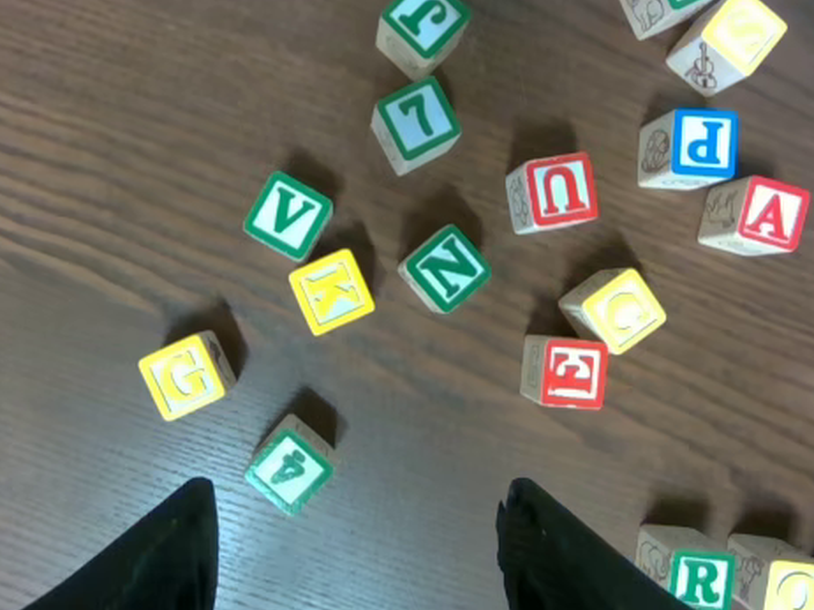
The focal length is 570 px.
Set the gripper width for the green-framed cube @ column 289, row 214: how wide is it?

roughly 1.2 in

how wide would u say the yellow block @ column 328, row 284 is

1.2 in, roughly.

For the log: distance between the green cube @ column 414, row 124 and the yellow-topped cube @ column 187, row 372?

Estimated: 5.8 in.

